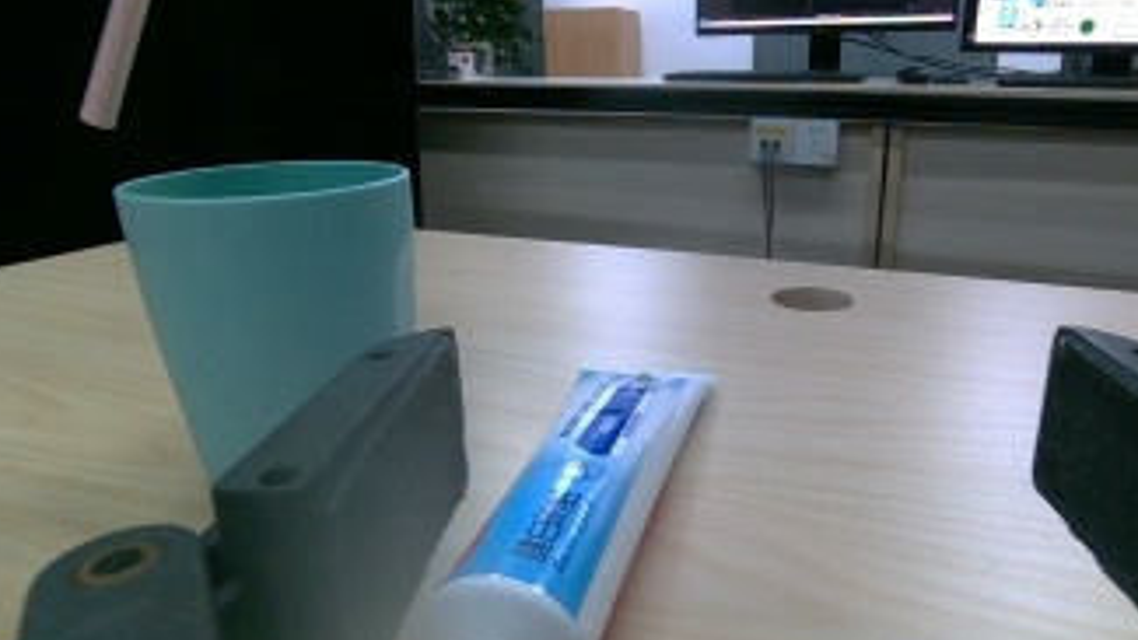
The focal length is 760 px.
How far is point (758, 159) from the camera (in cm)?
147.2
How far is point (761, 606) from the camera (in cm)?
20.1
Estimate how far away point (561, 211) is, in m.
1.656
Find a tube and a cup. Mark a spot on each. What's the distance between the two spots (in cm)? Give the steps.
Tube: at (512, 617), depth ≈ 15.0 cm
Cup: at (271, 243), depth ≈ 21.4 cm
Gap in the image plane ≈ 11.6 cm
Depth gap = 21.4 - 15.0 = 6.4 cm
Distance = √(gap in the image plane² + depth gap²) = √(11.6² + 6.4²) = 13.2 cm
